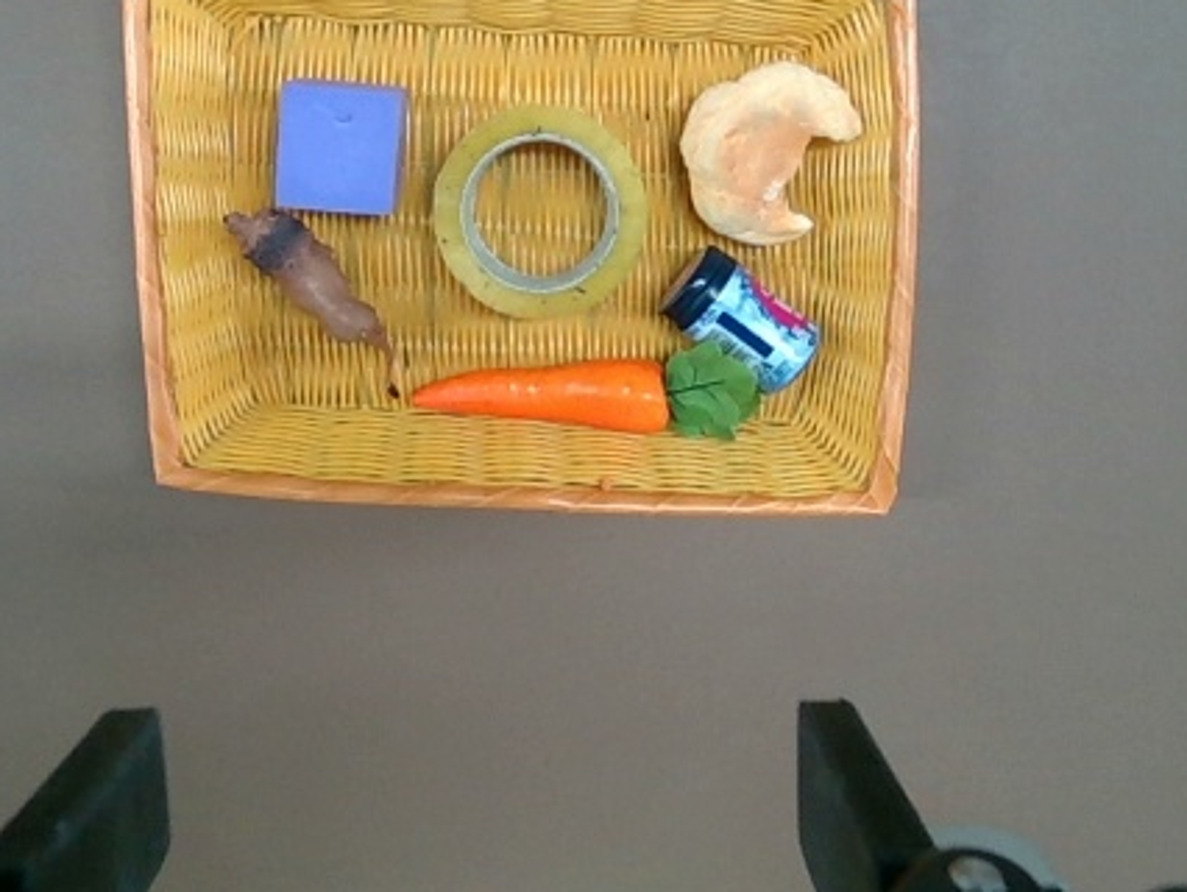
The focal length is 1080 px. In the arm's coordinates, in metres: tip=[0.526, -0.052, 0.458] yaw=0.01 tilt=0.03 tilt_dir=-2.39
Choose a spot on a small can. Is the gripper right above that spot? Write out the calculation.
Small can: at (742, 316)
Where the gripper would land: (544, 324)
Gap right in the picture ~ 0.105 m
Gap up in the picture ~ 0.009 m
Picture right, in the arm's axes = (cos(yaw), sin(yaw)) = (cos(0.01), sin(0.01)) = (1.000, 0.010)
Picture up, in the arm's axes = (-sin(yaw), cos(yaw)) = (-0.010, 1.000)
Move = gap right * picture right + gap up * picture up = 0.105 * (1.000, 0.010) + 0.009 * (-0.010, 1.000) = (0.105, 0.010) m
New position = tip + move = (0.526, -0.052) + (0.105, 0.010) = (0.631, -0.042) m
Distance to move = sqrt(0.105**2 + 0.010**2) = 0.105 m
Lined up (within 0.02 m)? 0.105 >= 0.02, so no
